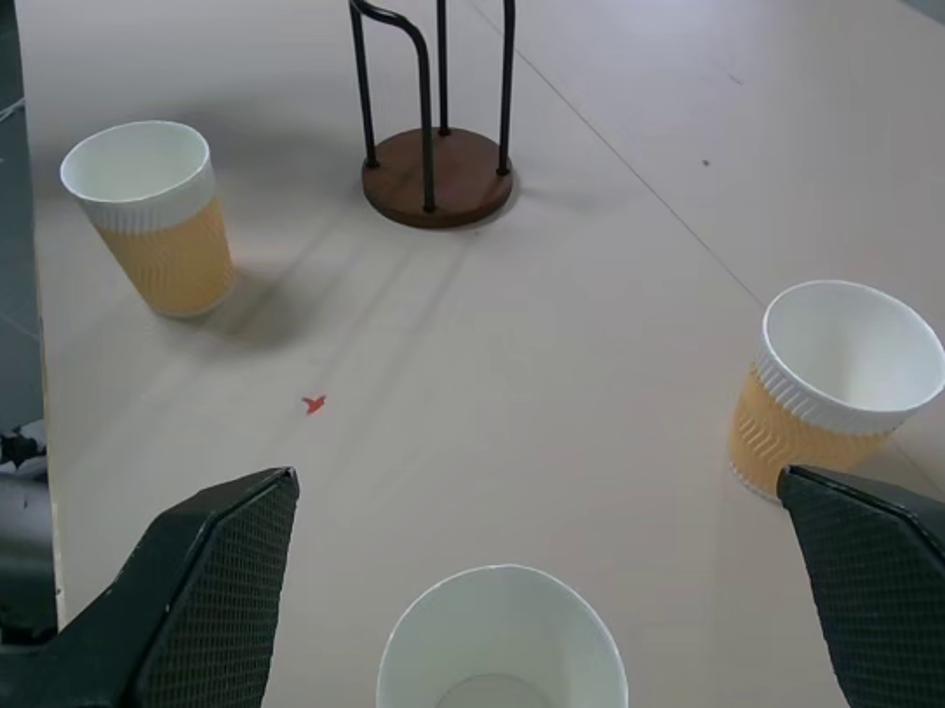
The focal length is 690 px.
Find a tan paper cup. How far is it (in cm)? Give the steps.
Pixel: (140, 178)
Edge pixels: (111, 249), (212, 179)
Span in pixels = √((212 - 111)² + (249 - 179)²) = 123 px
Physical span ≈ 6.3 cm
Depth = focal length × physical span / span in pixels = 690 × 6.3 / 123 = 35.3 cm
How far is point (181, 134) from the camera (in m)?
0.36
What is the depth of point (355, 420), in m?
0.35
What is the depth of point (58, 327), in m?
0.39
